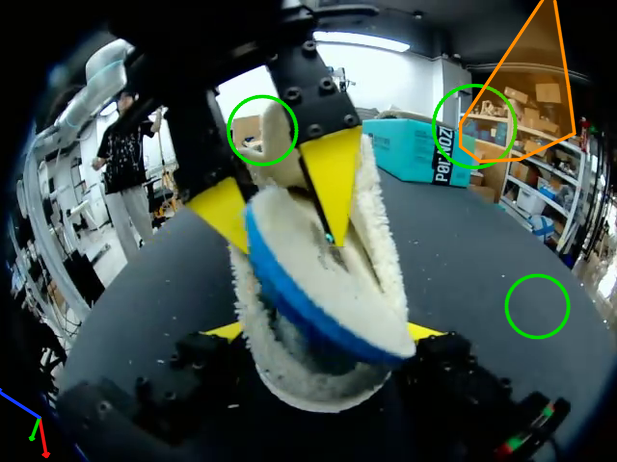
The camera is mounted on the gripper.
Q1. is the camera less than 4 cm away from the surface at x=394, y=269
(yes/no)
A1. no

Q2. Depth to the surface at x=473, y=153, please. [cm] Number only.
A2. 37.9

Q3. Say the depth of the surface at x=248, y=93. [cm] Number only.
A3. 236.3

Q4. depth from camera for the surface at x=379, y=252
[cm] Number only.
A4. 9.1

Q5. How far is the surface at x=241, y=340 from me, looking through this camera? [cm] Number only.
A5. 8.0

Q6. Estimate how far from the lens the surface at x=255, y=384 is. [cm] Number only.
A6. 8.6

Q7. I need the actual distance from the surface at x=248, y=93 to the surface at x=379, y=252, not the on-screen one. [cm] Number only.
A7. 351.6

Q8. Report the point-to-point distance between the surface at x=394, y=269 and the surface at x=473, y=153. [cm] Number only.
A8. 53.3

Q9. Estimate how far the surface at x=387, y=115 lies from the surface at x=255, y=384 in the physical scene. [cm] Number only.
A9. 202.4

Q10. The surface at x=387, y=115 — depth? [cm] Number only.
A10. 151.8

